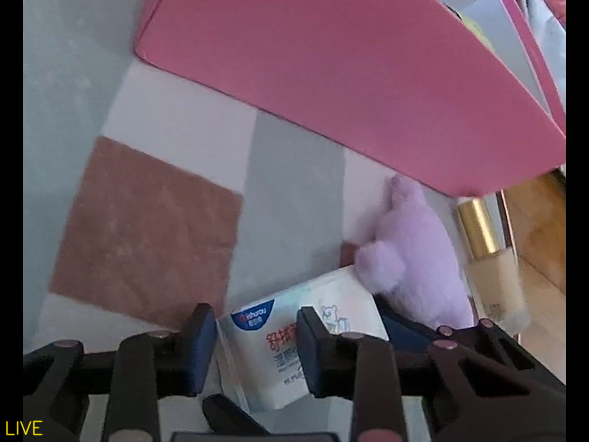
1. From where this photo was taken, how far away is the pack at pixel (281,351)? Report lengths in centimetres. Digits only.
14.8
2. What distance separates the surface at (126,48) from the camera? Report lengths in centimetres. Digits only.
17.7
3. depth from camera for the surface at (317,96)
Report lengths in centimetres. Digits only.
21.0
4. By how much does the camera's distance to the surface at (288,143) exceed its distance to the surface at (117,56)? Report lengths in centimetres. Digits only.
5.1
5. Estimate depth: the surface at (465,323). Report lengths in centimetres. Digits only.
22.1
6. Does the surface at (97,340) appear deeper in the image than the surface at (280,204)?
no
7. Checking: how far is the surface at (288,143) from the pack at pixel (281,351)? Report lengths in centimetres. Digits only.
11.6
